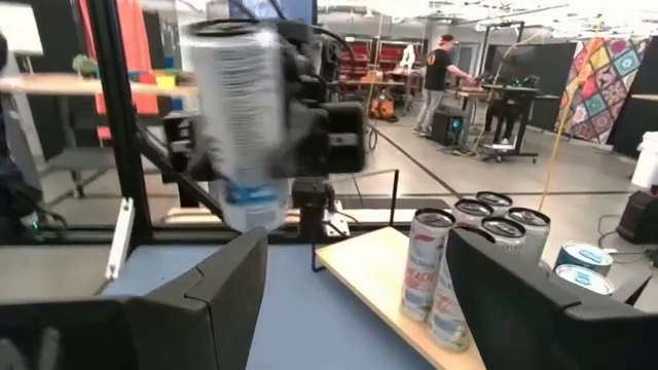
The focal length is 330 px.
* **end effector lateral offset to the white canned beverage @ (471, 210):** 17.9 centimeters right.
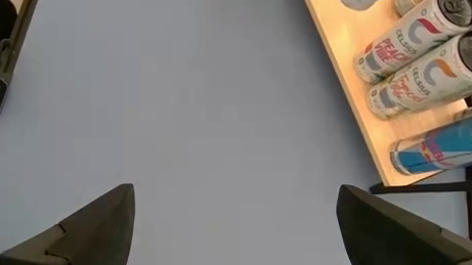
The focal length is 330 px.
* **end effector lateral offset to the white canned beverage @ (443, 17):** 24.1 centimeters right.
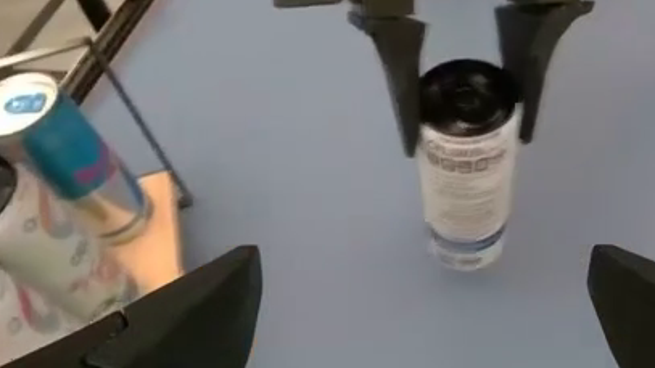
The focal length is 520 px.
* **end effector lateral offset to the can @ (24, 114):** 22.0 centimeters left.
